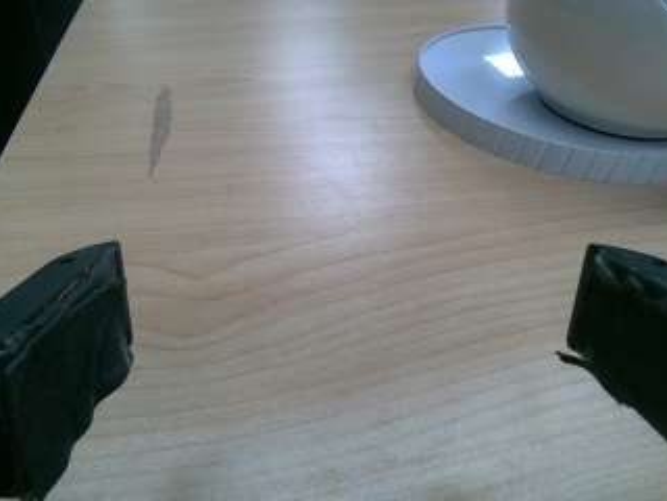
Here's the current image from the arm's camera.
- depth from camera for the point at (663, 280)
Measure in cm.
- 6.5 centimetres.
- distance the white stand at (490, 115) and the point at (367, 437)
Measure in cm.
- 17.4 centimetres.
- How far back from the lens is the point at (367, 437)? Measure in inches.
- 4.8 inches.
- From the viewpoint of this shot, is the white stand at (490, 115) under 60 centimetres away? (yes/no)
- Yes.
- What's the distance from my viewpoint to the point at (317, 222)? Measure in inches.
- 7.2 inches.
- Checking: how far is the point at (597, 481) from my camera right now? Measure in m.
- 0.119 metres.
